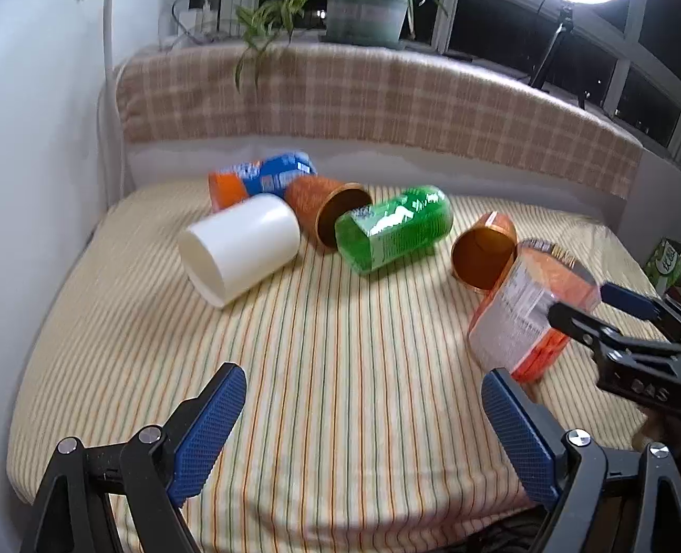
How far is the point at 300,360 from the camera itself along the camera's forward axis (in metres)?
0.24

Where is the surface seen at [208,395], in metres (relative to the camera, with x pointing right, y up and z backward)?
(-0.041, -0.036, -0.089)

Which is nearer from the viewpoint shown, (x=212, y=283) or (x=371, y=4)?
(x=212, y=283)

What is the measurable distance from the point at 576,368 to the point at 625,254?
0.34 meters

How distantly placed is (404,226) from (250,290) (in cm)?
15.1

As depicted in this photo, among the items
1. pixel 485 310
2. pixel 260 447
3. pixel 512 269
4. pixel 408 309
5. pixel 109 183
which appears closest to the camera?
pixel 260 447

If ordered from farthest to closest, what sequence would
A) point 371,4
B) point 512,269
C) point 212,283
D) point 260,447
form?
point 371,4, point 212,283, point 512,269, point 260,447

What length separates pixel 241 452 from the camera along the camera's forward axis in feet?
0.59

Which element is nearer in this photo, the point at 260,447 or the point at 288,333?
the point at 260,447

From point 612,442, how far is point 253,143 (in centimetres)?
55.1

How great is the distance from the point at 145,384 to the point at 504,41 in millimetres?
1380

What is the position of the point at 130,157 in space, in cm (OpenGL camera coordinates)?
(-33.6, 18.9, -41.0)

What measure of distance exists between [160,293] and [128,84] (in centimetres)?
32.4

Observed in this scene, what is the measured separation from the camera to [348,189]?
0.31 metres

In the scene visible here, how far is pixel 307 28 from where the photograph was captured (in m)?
0.90

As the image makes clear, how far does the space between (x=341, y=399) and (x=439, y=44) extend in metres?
1.16

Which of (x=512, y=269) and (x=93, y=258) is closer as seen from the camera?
(x=512, y=269)

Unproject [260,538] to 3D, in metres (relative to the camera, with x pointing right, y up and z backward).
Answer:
(-0.051, -0.155, -0.141)

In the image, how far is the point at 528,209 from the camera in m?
0.45

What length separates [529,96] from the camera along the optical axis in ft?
1.18

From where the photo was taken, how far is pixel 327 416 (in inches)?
8.09

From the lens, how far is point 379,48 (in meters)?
0.38

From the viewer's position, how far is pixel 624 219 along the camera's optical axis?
1.668 ft
